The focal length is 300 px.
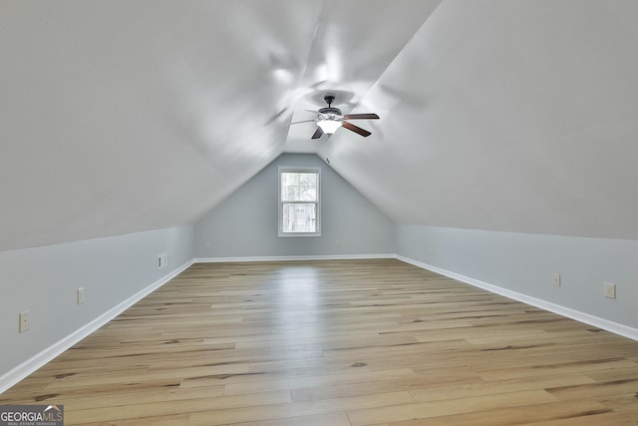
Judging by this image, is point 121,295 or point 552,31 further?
point 121,295

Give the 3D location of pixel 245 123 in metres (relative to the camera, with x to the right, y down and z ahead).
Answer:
(-0.71, -0.86, 2.91)

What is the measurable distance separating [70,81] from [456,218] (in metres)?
4.21

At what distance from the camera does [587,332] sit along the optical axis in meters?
2.40

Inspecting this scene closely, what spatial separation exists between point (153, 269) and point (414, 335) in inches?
126

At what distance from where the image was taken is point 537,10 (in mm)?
1460

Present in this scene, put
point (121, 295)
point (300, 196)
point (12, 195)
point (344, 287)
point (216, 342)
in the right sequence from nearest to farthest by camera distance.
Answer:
point (12, 195), point (216, 342), point (121, 295), point (344, 287), point (300, 196)

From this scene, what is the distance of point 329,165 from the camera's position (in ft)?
20.8

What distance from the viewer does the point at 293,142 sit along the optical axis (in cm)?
534

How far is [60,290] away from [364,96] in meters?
3.08

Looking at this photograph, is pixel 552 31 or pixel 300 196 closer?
pixel 552 31

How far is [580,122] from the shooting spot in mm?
1738

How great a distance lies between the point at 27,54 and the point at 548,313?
390cm

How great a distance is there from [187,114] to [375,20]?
137cm

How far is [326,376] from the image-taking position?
68.8 inches

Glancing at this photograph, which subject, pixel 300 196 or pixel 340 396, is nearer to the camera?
pixel 340 396

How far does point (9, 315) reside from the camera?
163 centimetres

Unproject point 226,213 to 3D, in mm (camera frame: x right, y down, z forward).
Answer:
(-1843, 0, 6027)

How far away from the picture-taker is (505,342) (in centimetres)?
222

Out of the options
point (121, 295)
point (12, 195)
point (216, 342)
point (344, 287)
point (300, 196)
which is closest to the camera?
point (12, 195)

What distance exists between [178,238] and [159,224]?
49.7 inches

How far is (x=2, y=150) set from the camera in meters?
1.06

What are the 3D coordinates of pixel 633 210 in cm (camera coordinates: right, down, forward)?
(214, -2, 205)
